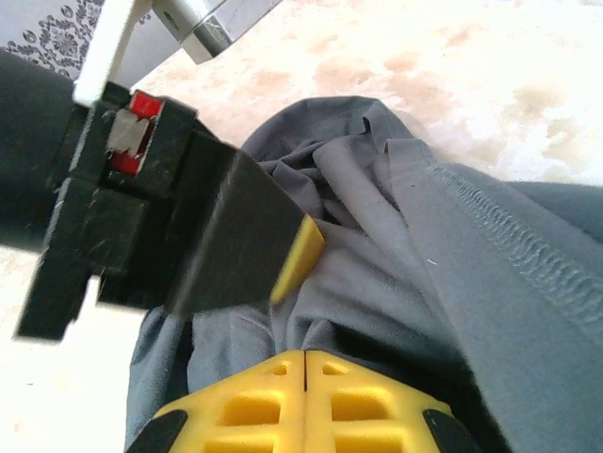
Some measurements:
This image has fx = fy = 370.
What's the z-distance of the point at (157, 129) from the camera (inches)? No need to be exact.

Somewhere near 4in.

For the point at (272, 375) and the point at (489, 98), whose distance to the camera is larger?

My answer is the point at (489, 98).

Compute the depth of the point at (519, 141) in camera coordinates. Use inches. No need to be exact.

The camera is 11in from the point at (519, 141).

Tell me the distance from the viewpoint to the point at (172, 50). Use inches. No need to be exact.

I'd say 24in.

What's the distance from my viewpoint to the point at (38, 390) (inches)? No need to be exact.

11in.

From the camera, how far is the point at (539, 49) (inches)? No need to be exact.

Around 12in.

